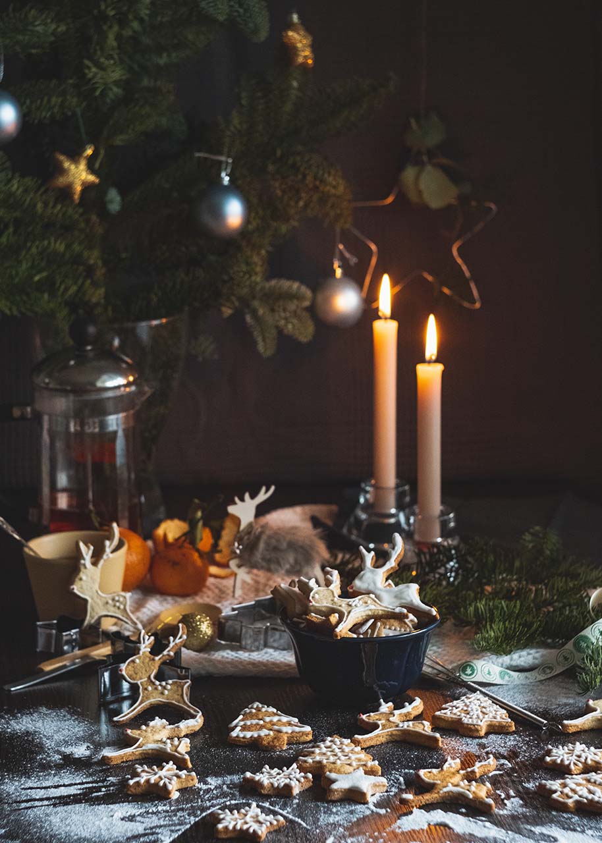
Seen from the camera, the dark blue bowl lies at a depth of 1.13 m.
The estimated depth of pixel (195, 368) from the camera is 1.75 m.
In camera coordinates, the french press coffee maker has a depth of 1.45 m.
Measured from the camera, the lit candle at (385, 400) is 1.43 m away.
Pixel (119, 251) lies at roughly 1.51 m from the camera.
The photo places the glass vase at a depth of 1.58 m.
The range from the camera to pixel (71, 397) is 1.40 m.
